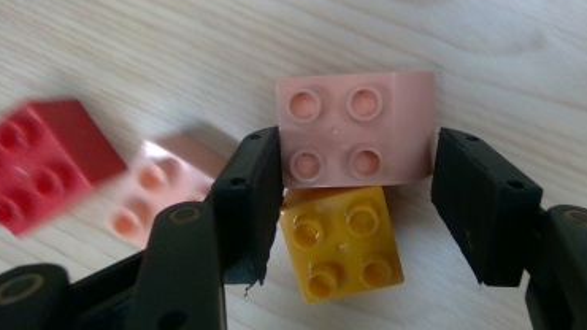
The estimated width of the yellow brick at (x=343, y=253) is 0.027 m.
The real width of the pink brick at (x=354, y=118) is roughly 0.029 m.
The red brick at (x=45, y=161) and the yellow brick at (x=343, y=253) sit about 0.092 m from each other.
The camera depth at the yellow brick at (x=343, y=253) is 0.087 m.
